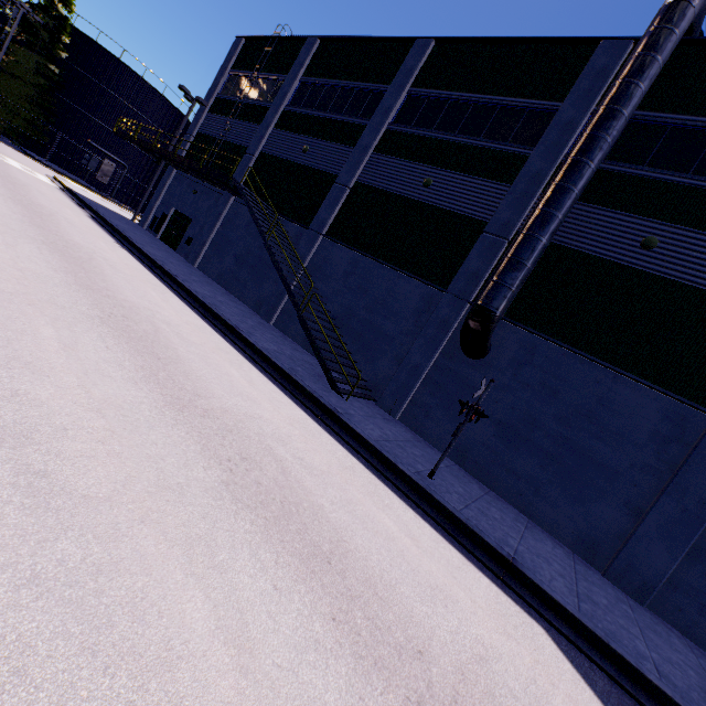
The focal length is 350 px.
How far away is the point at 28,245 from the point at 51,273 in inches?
70.6

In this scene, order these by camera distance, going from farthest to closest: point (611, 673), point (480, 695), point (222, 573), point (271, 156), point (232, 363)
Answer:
point (271, 156), point (232, 363), point (611, 673), point (480, 695), point (222, 573)

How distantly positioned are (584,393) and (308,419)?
8.08 meters

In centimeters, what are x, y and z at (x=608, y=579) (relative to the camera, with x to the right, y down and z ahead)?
(655, 581, 905)

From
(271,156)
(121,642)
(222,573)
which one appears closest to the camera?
(121,642)

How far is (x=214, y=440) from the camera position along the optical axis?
530cm

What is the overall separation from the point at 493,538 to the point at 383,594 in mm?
4017

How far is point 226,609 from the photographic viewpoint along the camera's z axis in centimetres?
298

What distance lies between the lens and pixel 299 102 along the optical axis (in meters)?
20.2

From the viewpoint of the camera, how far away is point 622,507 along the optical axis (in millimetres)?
9383

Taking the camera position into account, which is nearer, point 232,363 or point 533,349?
point 232,363

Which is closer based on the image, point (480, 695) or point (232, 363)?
point (480, 695)

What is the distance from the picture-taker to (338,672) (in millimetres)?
3018

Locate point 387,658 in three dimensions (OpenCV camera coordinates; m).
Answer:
(0.34, 2.97, 3.44)

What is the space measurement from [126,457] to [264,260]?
16.0 metres

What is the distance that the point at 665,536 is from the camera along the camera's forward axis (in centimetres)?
870

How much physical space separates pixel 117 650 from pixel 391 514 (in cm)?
466

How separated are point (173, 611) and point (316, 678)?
4.16 ft

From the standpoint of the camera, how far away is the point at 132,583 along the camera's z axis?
2.75 m

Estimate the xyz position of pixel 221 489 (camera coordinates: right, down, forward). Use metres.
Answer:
(-1.63, 1.68, 4.36)

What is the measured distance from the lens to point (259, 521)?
13.8 feet

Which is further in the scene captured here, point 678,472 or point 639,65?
point 639,65

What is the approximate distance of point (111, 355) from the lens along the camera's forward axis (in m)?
5.95
